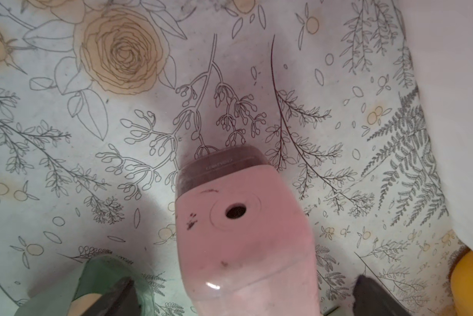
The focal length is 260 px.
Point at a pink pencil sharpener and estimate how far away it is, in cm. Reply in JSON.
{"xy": [244, 232], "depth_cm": 10.4}
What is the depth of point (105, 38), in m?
0.12
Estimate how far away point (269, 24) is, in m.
0.14
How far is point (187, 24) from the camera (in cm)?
13.1
